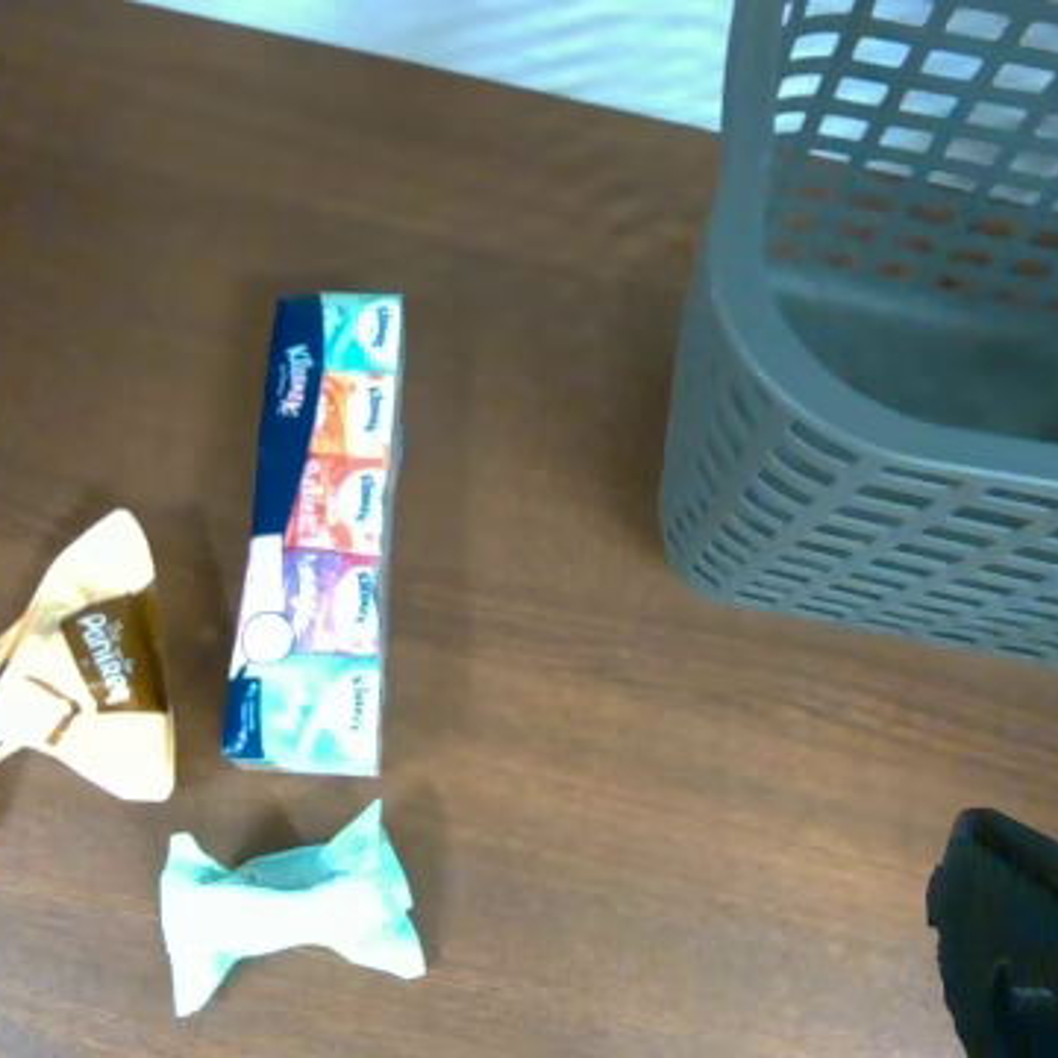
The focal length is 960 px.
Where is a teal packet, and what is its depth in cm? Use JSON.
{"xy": [321, 894], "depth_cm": 43.4}
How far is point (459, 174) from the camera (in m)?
0.66
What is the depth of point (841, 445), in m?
0.28
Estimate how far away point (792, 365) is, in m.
0.29
